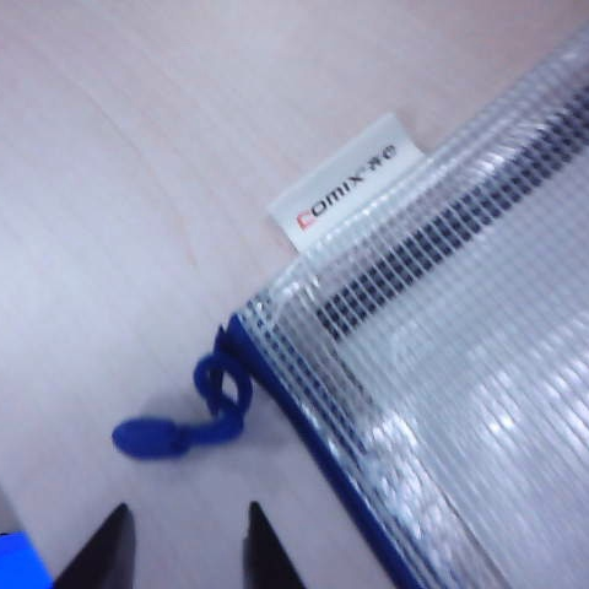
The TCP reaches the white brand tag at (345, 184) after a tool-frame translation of 0.035 metres right, 0.025 metres up and 0.090 metres forward.
